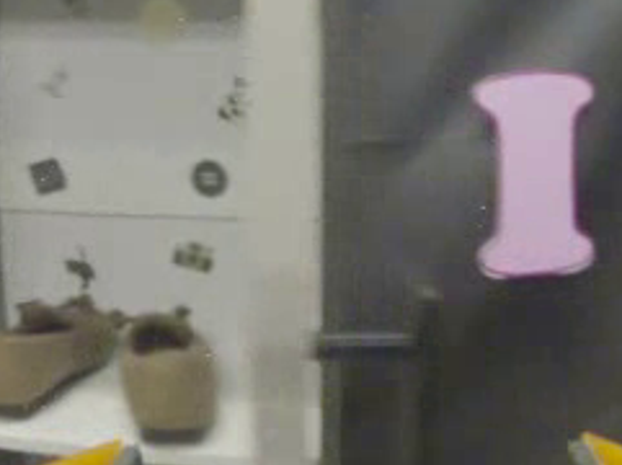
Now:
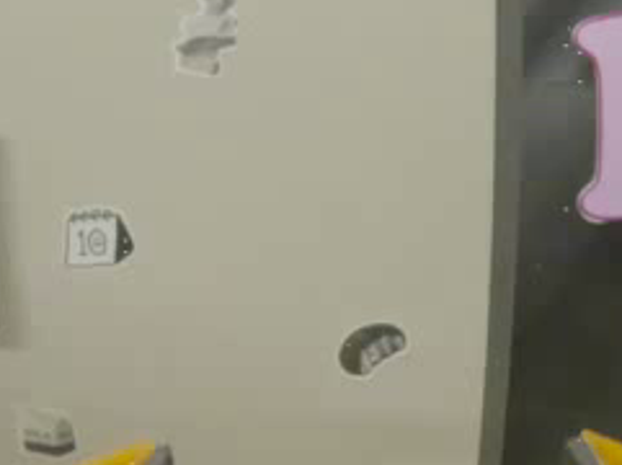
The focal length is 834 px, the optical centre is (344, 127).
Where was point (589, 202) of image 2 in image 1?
[489, 259]
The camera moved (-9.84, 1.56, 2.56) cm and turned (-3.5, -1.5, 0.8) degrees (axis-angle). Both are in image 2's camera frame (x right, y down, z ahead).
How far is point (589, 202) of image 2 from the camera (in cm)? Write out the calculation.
Same point in image 1: (489, 259)
Lens distortion: too large to triangulate
Depth ≈ 104.4 cm
